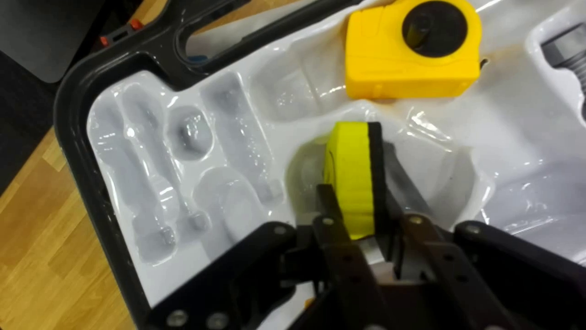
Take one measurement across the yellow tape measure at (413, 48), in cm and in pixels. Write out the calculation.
Real span ≈ 6.1 cm
Endpoints: (345, 50), (479, 48)
Span in the image = √((479 − 345)² + (50 − 48)²) = 134 px
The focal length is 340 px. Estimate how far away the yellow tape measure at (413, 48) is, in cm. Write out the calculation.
Depth = focal length × real span / span in the image = 340 × 6.1 / 134 = 15.5 cm
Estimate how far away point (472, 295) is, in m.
0.081
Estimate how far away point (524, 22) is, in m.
0.165
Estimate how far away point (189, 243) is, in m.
0.180
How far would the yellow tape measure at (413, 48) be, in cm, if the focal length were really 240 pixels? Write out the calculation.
Depth = focal length × real span / span in the image = 240 × 6.1 / 134 = 10.9 cm
